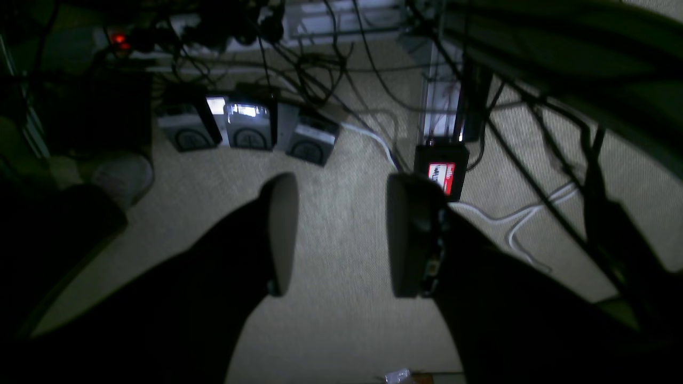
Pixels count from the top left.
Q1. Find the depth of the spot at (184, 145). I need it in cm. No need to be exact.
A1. In camera coordinates, the spot at (184, 145) has a depth of 61 cm.

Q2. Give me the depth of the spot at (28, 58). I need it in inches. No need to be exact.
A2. The distance from the camera to the spot at (28, 58) is 19 in.

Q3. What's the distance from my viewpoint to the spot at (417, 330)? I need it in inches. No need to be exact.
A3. The camera is separated from the spot at (417, 330) by 44 in.

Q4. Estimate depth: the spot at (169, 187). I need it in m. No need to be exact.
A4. The camera sees the spot at (169, 187) at a depth of 0.72 m.

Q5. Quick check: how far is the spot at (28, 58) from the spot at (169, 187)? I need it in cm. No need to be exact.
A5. distance from the spot at (28, 58) to the spot at (169, 187) is roughly 34 cm

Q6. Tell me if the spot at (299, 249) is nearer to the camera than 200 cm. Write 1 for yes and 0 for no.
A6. 1

